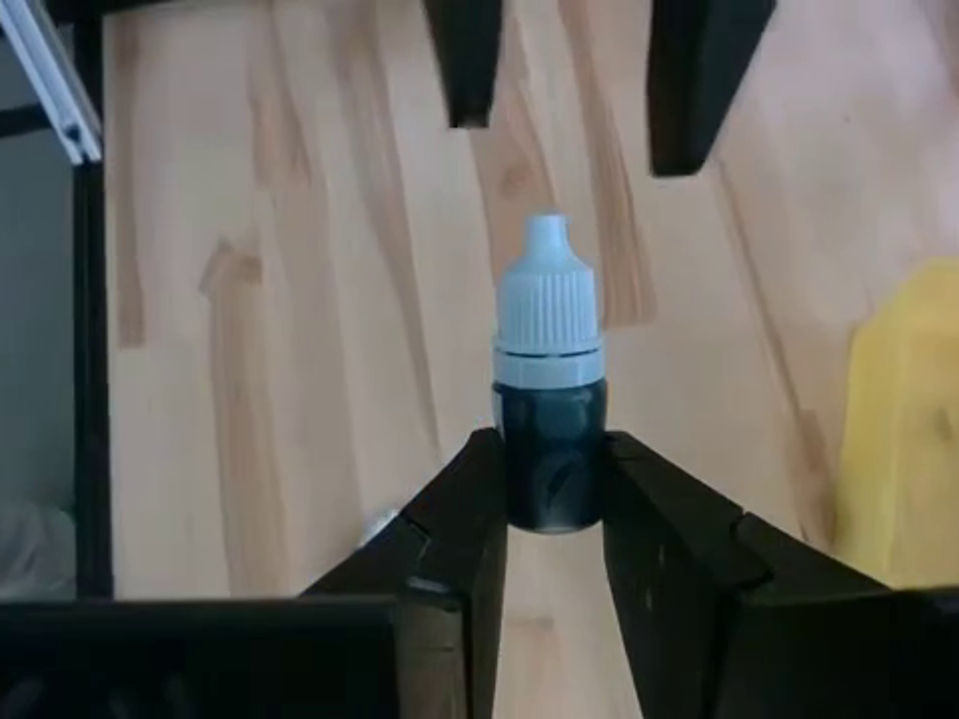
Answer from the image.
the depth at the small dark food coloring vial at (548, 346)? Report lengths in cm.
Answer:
It's about 9.5 cm away.
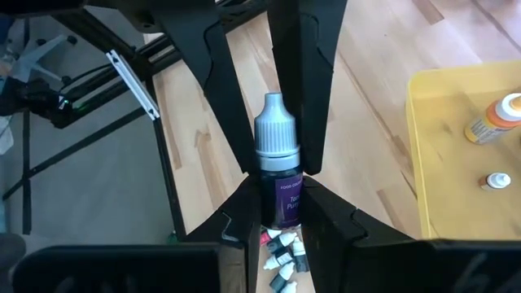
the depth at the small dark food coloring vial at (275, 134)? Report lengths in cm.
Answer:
It's about 8.6 cm away.
